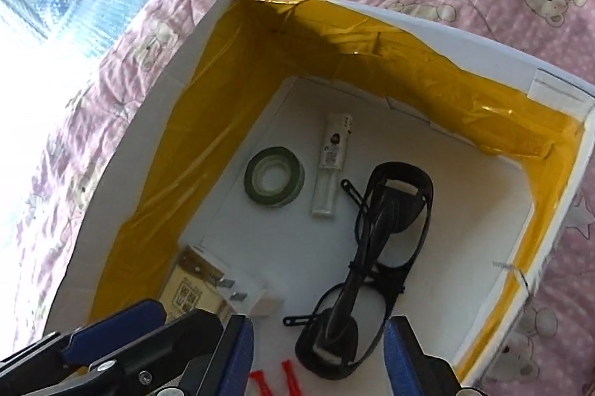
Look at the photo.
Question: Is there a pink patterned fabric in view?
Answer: Yes, it is

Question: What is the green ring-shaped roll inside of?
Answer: A white box

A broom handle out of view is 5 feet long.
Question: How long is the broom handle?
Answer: 5 feet

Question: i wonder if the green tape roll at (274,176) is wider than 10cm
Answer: nope

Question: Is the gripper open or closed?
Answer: Open

